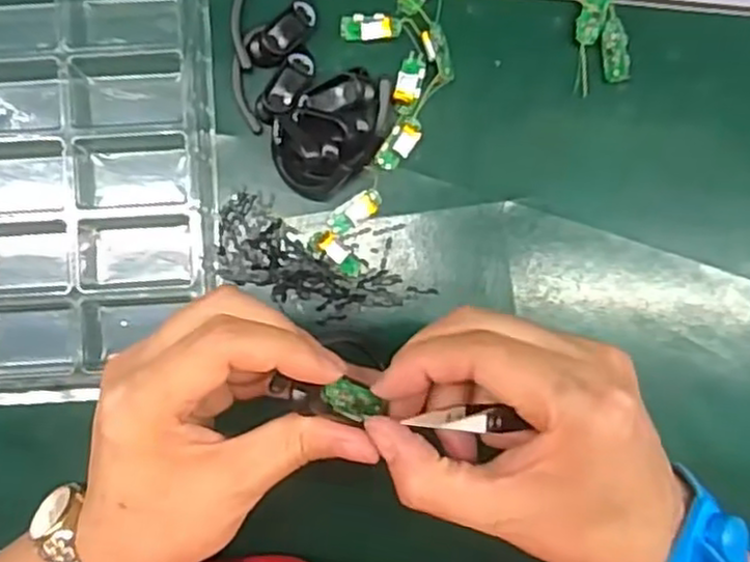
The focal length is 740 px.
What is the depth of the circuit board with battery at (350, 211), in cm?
36.0
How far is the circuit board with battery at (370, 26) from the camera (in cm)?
35.9
